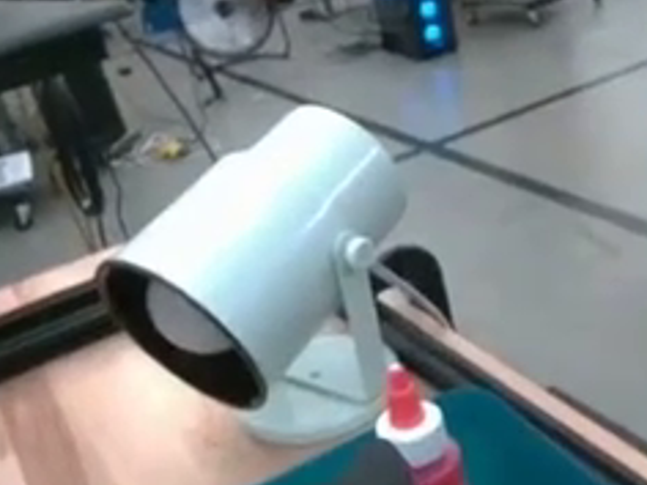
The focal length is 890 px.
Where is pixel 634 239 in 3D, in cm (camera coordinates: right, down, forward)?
(89.1, -1.2, 243.3)

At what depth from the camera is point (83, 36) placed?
4.163 ft

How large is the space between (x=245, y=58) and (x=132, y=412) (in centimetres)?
486.2

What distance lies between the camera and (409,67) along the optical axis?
4.530 m

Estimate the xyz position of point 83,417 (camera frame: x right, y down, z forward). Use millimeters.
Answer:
(-154, 118, 623)

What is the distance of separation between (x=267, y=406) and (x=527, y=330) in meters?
1.707

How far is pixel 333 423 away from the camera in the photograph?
52.4 centimetres

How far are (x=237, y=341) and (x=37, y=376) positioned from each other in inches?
11.62

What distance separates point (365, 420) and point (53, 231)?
3231 millimetres

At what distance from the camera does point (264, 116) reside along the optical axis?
4.298 metres

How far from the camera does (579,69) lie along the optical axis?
12.815 ft

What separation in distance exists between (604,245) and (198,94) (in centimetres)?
292.6

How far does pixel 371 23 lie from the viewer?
535.7 centimetres

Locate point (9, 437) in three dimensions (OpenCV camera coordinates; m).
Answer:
(-0.201, 0.130, 0.625)

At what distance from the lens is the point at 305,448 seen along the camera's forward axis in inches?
20.74

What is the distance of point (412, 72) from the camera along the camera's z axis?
446.4cm

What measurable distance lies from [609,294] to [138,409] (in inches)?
70.95

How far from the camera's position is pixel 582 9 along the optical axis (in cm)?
480.6
